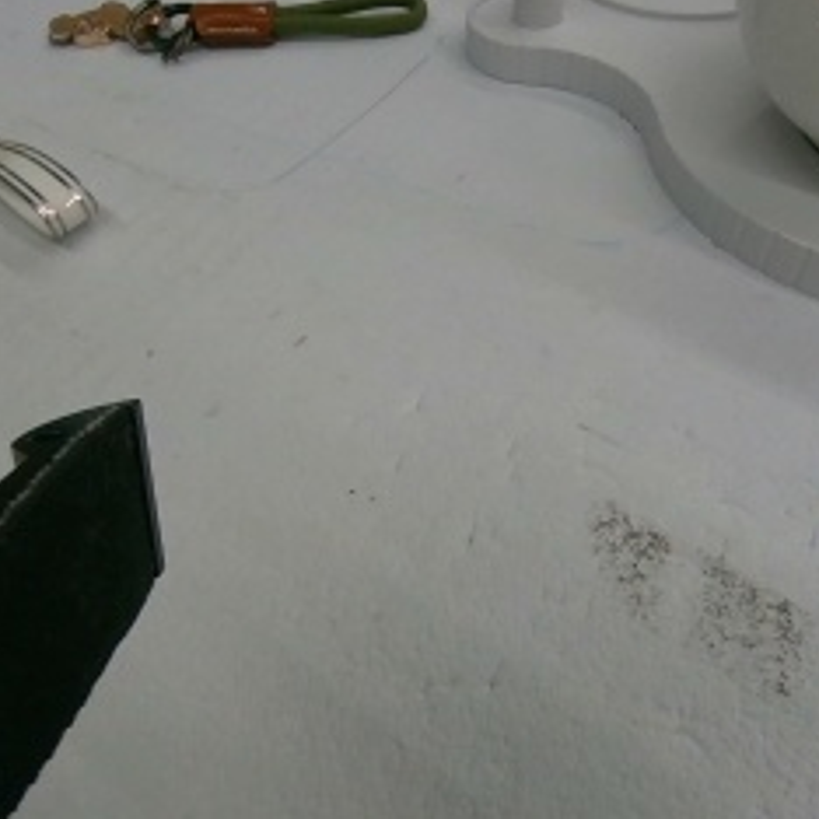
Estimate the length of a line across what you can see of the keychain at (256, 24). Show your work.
True span ≈ 17.4 cm
Edge pixels: (50, 31), (424, 19)
Span in the image = √((424 − 50)² + (31 − 19)²) = 374 px
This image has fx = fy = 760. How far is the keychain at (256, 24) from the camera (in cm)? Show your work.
Depth = focal length × true span / span in the image = 760 × 17.4 / 374 = 35.4 cm
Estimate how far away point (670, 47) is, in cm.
28.5
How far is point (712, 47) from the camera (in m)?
0.283
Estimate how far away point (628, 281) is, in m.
0.229
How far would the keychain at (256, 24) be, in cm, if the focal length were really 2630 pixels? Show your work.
Depth = focal length × true span / span in the image = 2630 × 17.4 / 374 = 122.4 cm
